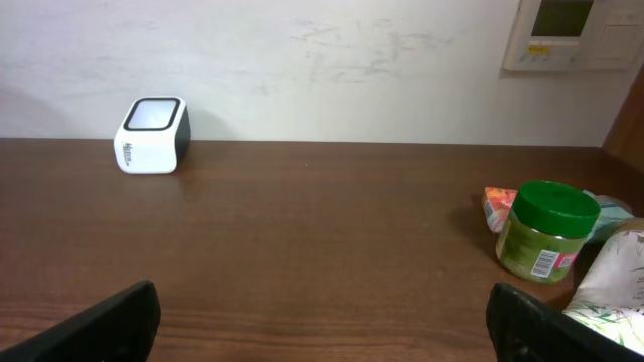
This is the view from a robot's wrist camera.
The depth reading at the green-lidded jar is 28.5 cm.
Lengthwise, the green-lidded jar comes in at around 10.1 cm.
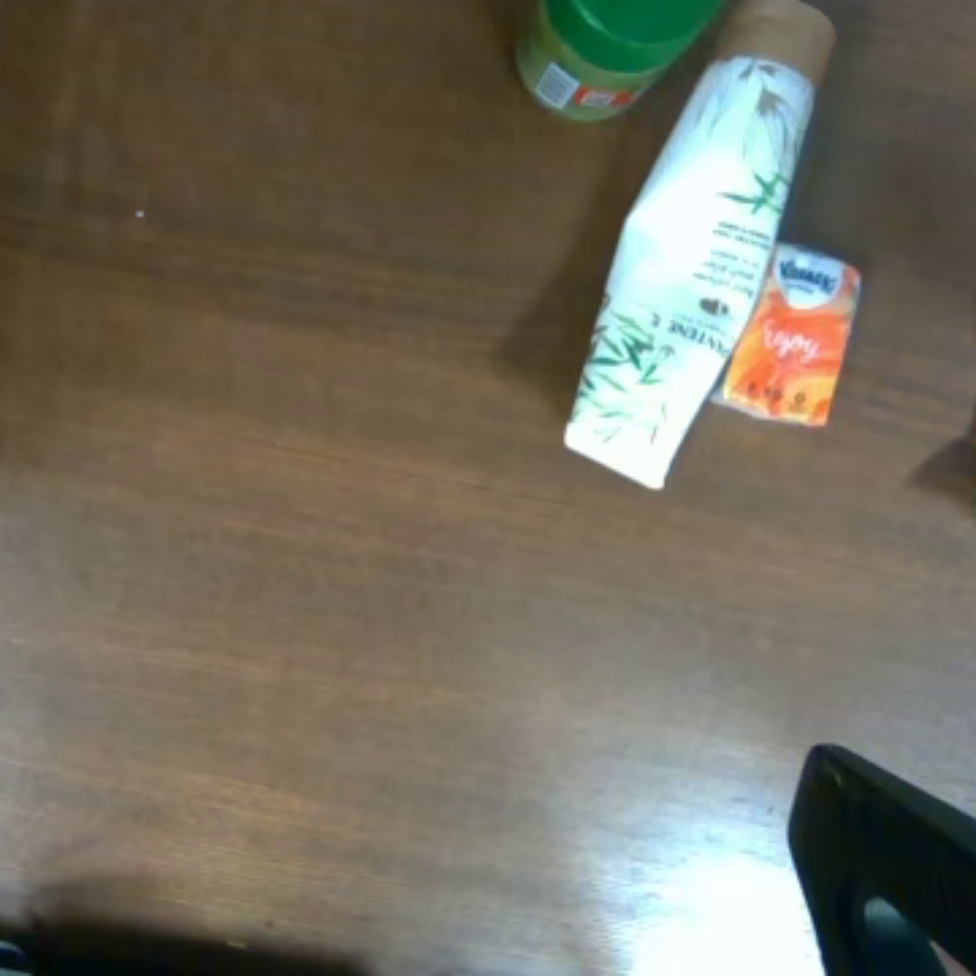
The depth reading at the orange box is 40.0 cm.
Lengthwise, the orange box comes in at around 7.9 cm.
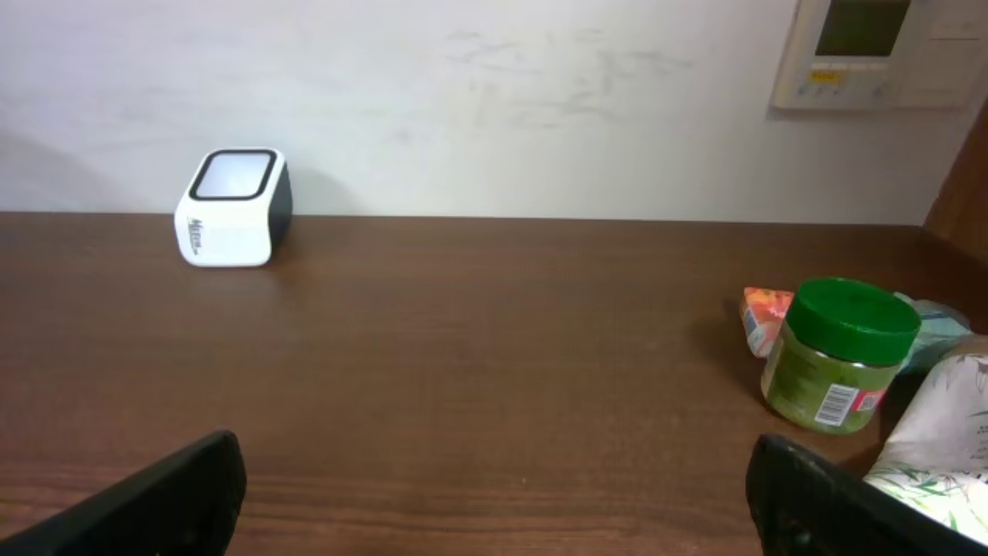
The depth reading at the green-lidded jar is 28.5 cm.
